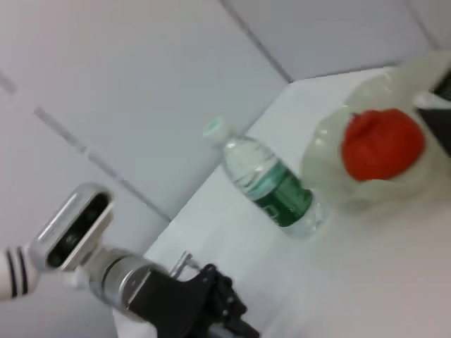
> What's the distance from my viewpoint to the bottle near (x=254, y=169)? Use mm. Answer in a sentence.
The bottle near (x=254, y=169) is at a depth of 477 millimeters.
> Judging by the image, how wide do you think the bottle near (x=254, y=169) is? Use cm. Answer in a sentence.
The physical width of the bottle near (x=254, y=169) comes out to 5.7 centimeters.
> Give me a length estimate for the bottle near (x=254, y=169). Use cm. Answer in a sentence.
The object referred to as the bottle near (x=254, y=169) is roughly 17.9 centimeters long.
